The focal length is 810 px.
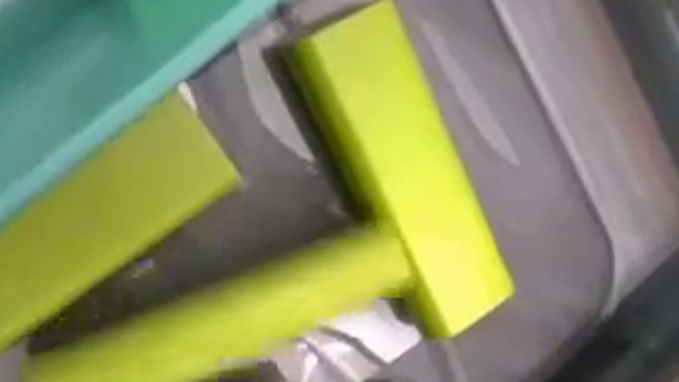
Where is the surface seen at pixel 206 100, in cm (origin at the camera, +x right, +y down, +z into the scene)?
(-2.8, -1.9, 18.4)

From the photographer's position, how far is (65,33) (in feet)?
0.53

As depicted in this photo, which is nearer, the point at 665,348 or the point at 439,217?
the point at 439,217

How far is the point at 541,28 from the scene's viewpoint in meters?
0.21

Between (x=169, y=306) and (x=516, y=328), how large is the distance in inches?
3.77

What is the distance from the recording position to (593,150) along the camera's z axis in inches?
8.85

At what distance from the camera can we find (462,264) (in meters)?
0.19

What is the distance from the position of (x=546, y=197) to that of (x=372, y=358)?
0.215 feet

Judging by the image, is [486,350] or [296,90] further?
[486,350]

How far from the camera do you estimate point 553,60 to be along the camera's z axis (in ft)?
0.71

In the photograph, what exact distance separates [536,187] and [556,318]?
39mm

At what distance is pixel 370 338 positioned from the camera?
0.20 metres

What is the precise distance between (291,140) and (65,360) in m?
0.07

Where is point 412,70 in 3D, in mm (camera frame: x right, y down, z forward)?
(17, -27, 186)

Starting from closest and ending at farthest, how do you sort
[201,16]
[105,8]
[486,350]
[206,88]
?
[201,16] → [105,8] → [206,88] → [486,350]

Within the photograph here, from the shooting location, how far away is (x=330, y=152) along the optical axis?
194 millimetres

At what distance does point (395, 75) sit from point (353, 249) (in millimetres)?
40

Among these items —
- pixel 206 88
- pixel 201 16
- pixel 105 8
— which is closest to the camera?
pixel 201 16

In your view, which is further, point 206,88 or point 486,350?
point 486,350

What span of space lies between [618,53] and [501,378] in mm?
97

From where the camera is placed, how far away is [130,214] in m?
0.16

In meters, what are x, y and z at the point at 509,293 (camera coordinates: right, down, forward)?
(0.043, 0.026, 0.199)

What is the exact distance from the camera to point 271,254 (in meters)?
0.19
